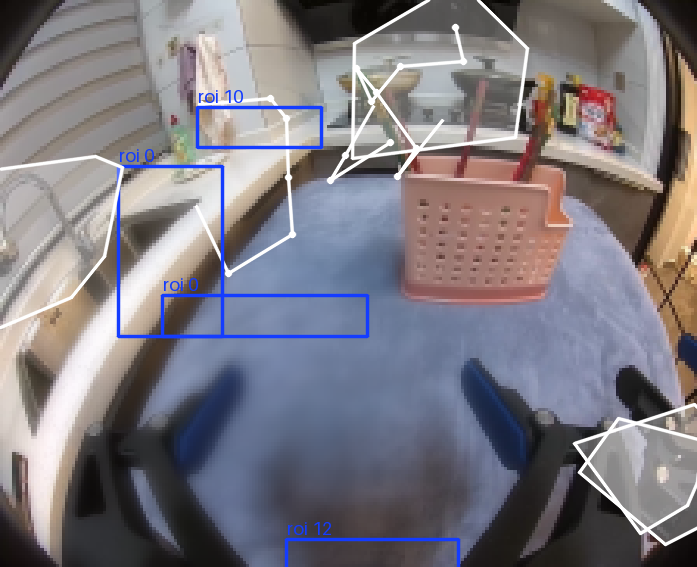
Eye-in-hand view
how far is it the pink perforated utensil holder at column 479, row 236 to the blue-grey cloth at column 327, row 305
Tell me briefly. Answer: Somewhere around 17.6 cm.
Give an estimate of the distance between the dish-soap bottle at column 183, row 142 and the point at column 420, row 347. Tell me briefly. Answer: My estimate is 97.9 cm.
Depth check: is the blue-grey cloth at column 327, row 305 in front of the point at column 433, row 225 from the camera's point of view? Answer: no
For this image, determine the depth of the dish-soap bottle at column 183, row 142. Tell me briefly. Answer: The camera is 72.3 cm from the dish-soap bottle at column 183, row 142.
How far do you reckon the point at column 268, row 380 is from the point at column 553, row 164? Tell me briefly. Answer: Around 86.2 cm, point to point.
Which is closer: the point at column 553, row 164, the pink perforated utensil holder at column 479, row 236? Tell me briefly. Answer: Pretty sure it's the pink perforated utensil holder at column 479, row 236.
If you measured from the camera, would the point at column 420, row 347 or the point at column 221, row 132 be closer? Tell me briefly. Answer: The point at column 420, row 347.
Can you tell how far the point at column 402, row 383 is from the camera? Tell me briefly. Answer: Around 22.4 cm.
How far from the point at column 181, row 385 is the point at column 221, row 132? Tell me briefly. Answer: About 76.2 cm.
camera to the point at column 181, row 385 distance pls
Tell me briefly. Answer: 24.3 cm, roughly.
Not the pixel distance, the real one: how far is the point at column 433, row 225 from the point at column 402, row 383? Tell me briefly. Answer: Around 14.1 cm, point to point.
